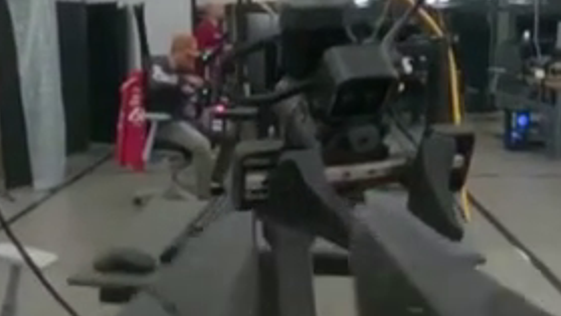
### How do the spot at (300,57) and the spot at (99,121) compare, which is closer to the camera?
the spot at (300,57)

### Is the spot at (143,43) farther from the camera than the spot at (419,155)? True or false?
true

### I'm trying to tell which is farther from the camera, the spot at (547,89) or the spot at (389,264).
the spot at (547,89)

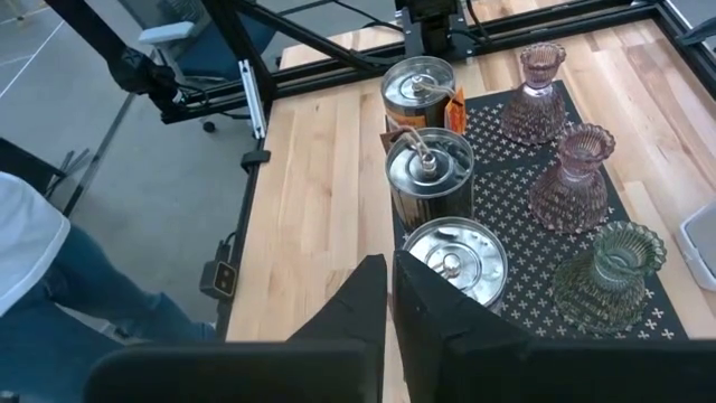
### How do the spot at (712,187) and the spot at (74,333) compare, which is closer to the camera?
the spot at (712,187)

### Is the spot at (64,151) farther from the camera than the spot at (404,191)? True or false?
true

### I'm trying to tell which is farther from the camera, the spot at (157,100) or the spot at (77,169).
the spot at (77,169)

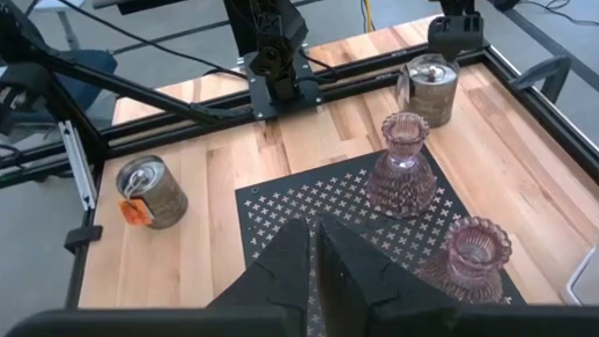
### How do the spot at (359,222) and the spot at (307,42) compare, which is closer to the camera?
the spot at (359,222)

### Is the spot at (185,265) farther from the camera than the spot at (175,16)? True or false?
false

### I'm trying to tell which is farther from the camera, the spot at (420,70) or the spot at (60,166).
the spot at (60,166)

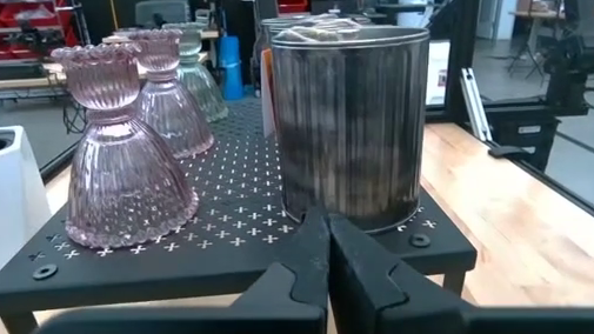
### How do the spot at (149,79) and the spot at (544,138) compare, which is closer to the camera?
the spot at (149,79)

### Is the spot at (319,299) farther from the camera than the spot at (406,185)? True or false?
false

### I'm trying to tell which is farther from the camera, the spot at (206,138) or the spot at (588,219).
the spot at (588,219)

